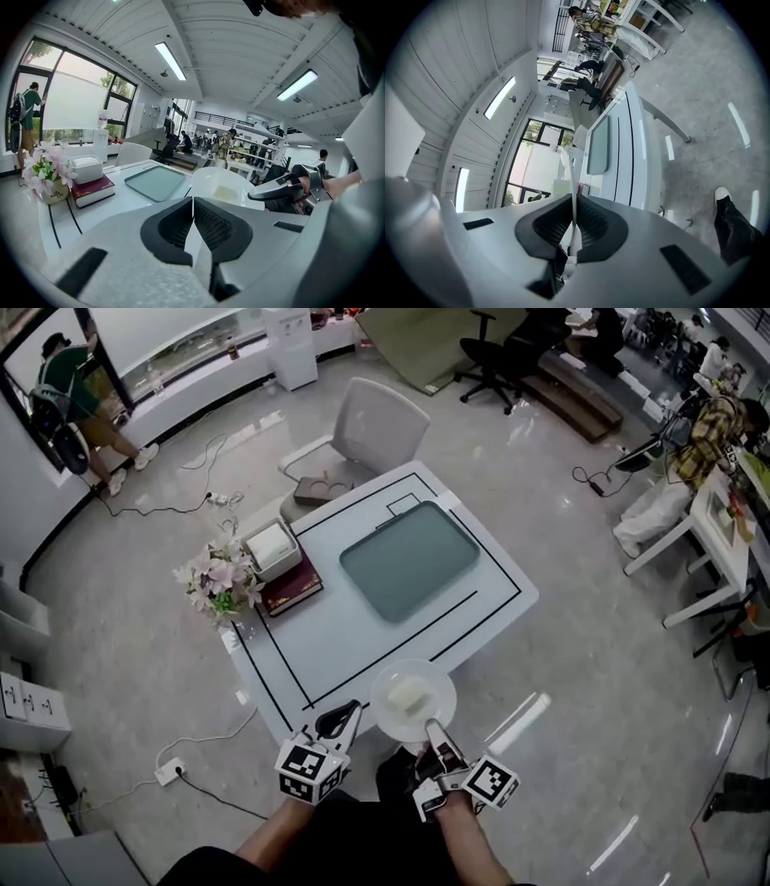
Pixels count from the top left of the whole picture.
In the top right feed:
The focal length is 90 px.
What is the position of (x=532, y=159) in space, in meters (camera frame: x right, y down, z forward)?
(-1.657, 0.265, 3.183)

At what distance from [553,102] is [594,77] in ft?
6.383

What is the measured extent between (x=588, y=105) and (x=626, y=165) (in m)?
3.131

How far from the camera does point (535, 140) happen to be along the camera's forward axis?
3376mm

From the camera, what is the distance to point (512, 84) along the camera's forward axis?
1.625 metres

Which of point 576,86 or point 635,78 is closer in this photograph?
point 635,78

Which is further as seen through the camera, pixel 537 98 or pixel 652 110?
pixel 537 98

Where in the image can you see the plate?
(573, 194)

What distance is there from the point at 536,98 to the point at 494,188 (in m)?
3.870

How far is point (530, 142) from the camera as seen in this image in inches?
130.56

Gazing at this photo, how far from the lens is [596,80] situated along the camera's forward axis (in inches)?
118.78

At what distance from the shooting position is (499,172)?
2416mm

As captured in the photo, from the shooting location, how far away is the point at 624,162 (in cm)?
31.4

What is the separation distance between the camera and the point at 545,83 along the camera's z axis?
152.01 inches

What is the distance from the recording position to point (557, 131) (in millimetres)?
3763

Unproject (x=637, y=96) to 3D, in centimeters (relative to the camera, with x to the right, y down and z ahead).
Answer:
(25.1, -23.0, 30.2)

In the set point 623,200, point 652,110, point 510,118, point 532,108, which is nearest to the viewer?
point 623,200

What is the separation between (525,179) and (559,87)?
4118 mm
